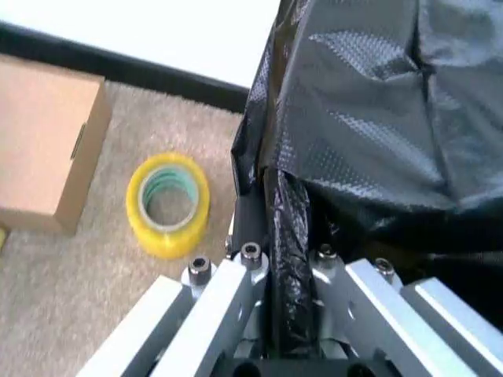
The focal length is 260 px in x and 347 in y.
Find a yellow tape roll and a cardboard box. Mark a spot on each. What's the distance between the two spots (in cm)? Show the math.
Yellow tape roll: pixel (165, 170), depth ~ 40.6 cm
Cardboard box: pixel (55, 109), depth ~ 38.1 cm
Difference across the image ~ 17.3 cm
Depth difference = 40.6 - 38.1 = 2.5 cm
Straight-line distance = sqrt(difference across the image**2 + depth difference**2) = sqrt(17.3**2 + 2.5**2) = 17.5 cm
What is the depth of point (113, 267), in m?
0.371
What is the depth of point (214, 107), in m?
0.522
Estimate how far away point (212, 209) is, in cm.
44.0
